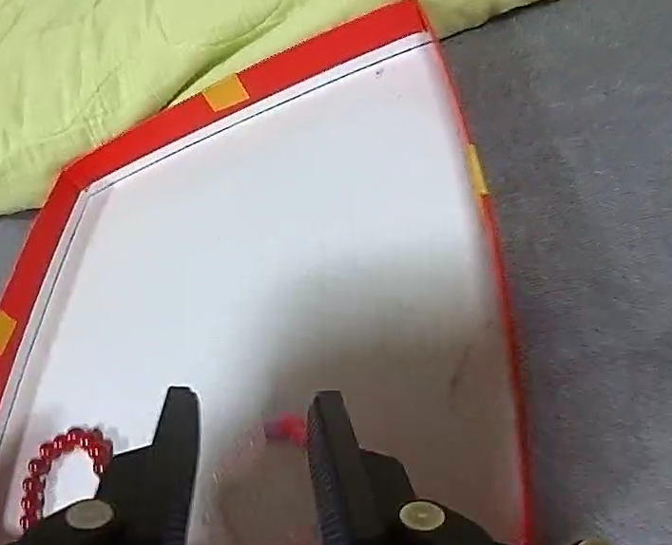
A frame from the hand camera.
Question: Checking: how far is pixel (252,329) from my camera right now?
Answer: 232 millimeters

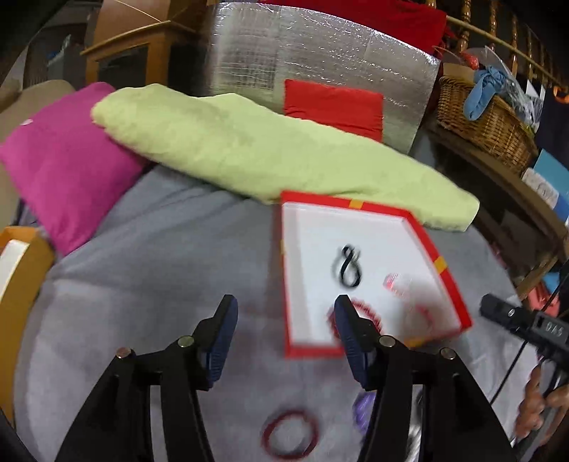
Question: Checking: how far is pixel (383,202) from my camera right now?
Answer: 381 millimeters

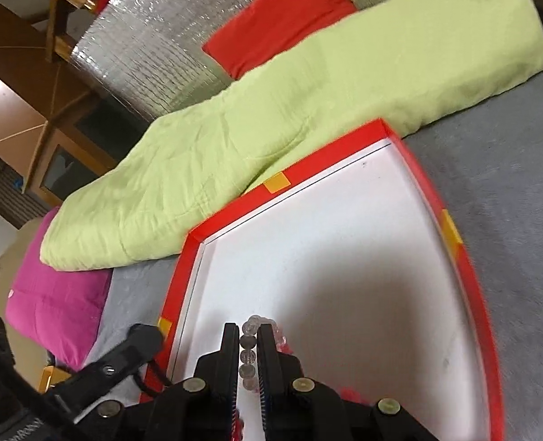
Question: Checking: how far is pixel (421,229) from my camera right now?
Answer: 167 millimeters

